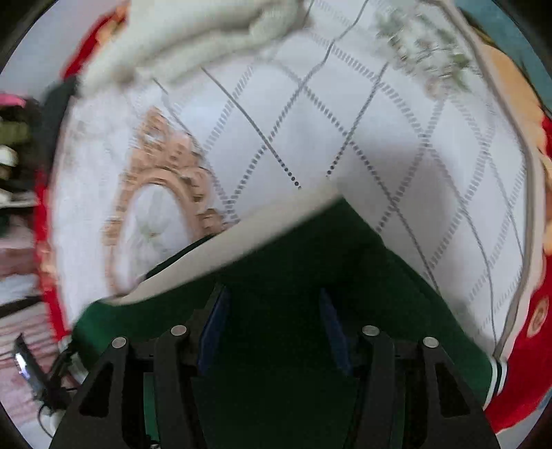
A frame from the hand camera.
Prompt: Between the surface at <451, 283> and the surface at <430, 283>, what's the distance, in inches? Round it. Don't use digits.
Response: One inch.

Prompt: I want to know how far the surface at <430, 283> is from the camera. Measure in inches. Round it. Don't use digits.
Response: Seven inches.

Prompt: How far is the surface at <431, 235> from where the picture was taken, in inches? Round it. Don't use digits.
Response: Six inches.

